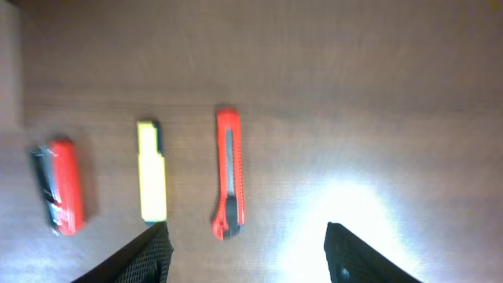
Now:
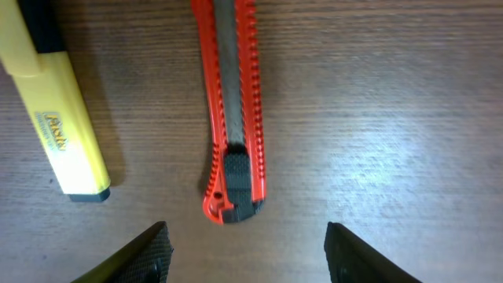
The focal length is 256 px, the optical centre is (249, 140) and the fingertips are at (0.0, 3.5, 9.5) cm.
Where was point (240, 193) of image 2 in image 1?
[232, 220]
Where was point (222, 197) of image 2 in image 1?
[223, 224]
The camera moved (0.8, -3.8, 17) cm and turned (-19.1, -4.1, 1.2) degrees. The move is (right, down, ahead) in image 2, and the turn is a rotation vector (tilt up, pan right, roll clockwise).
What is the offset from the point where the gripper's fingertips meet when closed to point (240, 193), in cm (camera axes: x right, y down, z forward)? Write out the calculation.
In image 1: (232, 220)
Lens distortion: small
Without the rotation = (232, 220) rotated by (19.1, 4.1, -1.2) degrees = (252, 132)
Shift in y = 132 - 193 = -61 px
Pixels from centre = 132 - 140 = -8 px
Depth = (focal length * move down - pixels from centre * move ahead) / shift = (256 * (-3.8) - (-8) * 17) / (-61) = (-972.8 - (-136)) / (-61) = -836.8 / (-61) = 13.7 cm
Right of the camera = (x - centre x) * depth / focal length = (240 - 249) * 13.7 / 256 = -0.5 cm
Down from the camera = (y - centre y) * depth / focal length = (193 - 140) * 13.7 / 256 = 2.8 cm
From the fingertips = (right, down, depth) - fingertips = (-0.5, 2.8, 13.7) - (0.0, 3.5, 9.5) = (-0.5, -0.7, 4.2) cm
Between the fingers? no
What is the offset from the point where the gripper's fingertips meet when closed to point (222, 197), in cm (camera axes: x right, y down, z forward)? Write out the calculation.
In image 1: (223, 224)
Lens distortion: small
Without the rotation = (223, 224) rotated by (19.1, 4.1, -1.2) degrees = (243, 136)
Shift in y = 136 - 197 = -61 px
Pixels from centre = 136 - 140 = -4 px
Depth = (focal length * move down - pixels from centre * move ahead) / shift = (256 * (-3.8) - (-4) * 17) / (-61) = (-972.8 - (-68)) / (-61) = -904.8 / (-61) = 14.8 cm
Right of the camera = (x - centre x) * depth / focal length = (222 - 249) * 14.8 / 256 = -1.6 cm
Down from the camera = (y - centre y) * depth / focal length = (197 - 140) * 14.8 / 256 = 3.3 cm
From the fingertips = (right, down, depth) - fingertips = (-1.6, 3.3, 14.8) - (0.0, 3.5, 9.5) = (-1.6, -0.2, 5.3) cm
Between the fingers? no
